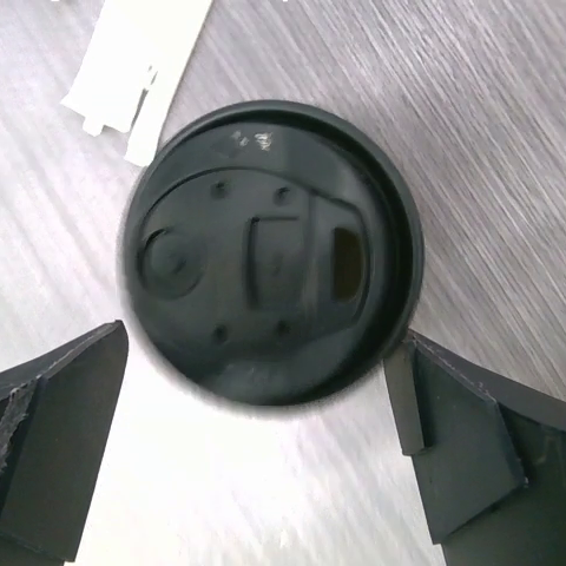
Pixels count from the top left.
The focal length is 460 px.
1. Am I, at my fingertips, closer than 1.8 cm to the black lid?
no
